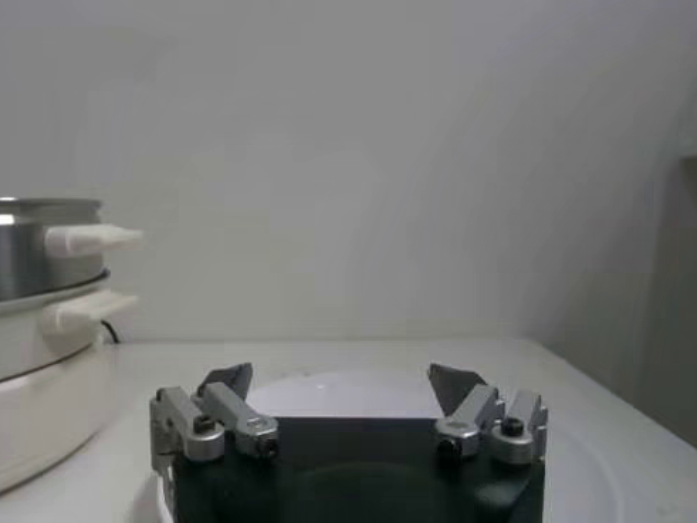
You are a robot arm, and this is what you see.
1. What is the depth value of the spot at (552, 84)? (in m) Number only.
0.680
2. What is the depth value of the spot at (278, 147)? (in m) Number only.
0.687
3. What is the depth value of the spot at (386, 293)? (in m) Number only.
0.719
